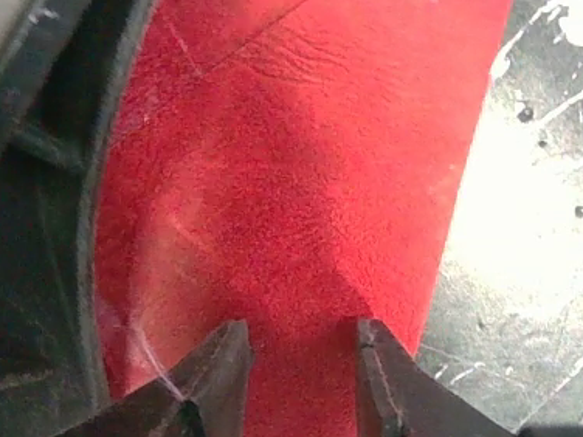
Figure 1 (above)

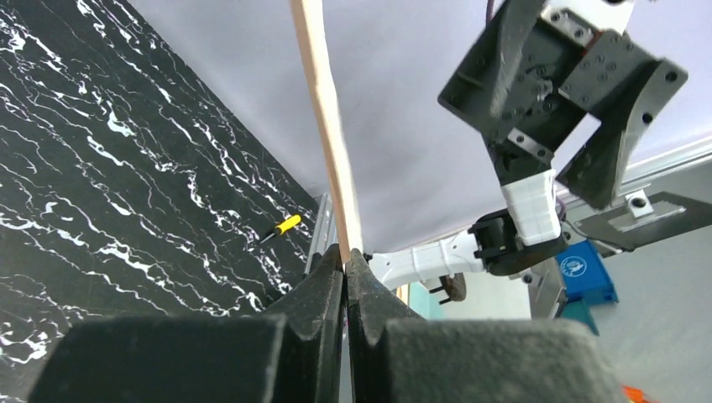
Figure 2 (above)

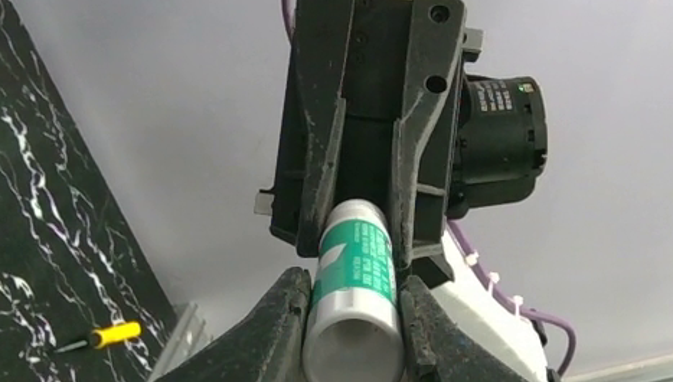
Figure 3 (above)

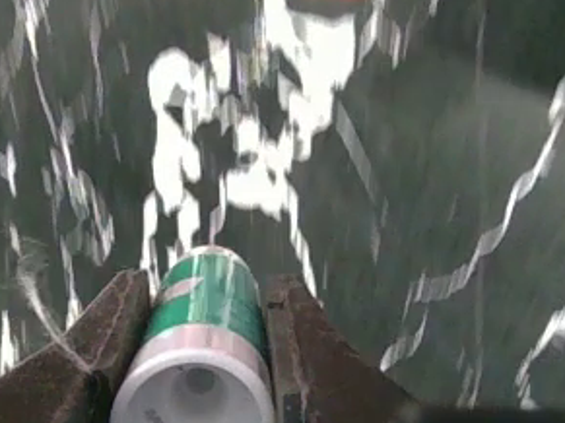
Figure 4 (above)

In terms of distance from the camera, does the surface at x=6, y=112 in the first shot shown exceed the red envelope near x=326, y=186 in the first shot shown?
no
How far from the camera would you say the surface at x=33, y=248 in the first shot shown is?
~4.3 inches
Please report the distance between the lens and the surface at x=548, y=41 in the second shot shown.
~10.3 inches
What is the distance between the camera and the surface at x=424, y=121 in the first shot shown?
~5.6 inches
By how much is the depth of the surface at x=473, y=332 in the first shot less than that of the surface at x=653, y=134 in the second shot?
23.5 inches
